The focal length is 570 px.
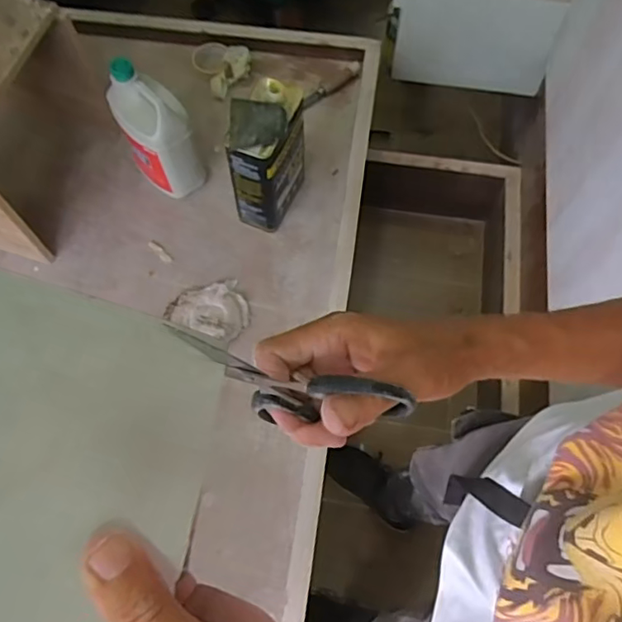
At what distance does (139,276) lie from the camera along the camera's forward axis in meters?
1.137

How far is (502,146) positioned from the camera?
1686 millimetres

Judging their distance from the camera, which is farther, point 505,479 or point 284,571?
point 284,571

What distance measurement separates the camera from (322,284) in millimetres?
1130

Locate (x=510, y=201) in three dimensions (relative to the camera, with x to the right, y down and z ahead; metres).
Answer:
(0.478, -0.261, 1.354)

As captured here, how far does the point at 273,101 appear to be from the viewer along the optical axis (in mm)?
991

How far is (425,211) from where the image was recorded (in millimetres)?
1559

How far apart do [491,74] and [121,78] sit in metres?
0.869

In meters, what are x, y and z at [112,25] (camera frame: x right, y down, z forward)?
(-0.472, -0.681, 1.355)

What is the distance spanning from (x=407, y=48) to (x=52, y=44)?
0.786 meters

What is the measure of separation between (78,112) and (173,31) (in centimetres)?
32.4

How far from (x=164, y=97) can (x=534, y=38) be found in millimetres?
836

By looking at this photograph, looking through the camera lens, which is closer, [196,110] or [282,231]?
[282,231]

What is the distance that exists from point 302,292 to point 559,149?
567mm

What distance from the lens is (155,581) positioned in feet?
0.665

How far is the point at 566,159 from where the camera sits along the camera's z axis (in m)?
1.063

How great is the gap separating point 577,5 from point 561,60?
0.721 ft

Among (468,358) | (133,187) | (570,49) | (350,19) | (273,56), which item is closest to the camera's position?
(468,358)

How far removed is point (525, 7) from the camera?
121.6cm

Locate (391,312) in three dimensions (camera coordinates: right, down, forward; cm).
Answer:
(20.5, 0.4, 143.4)

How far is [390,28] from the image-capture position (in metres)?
1.640

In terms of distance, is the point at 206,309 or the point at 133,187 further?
the point at 133,187

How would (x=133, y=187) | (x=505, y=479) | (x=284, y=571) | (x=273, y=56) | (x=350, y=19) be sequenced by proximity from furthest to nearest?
(x=350, y=19) → (x=273, y=56) → (x=133, y=187) → (x=284, y=571) → (x=505, y=479)
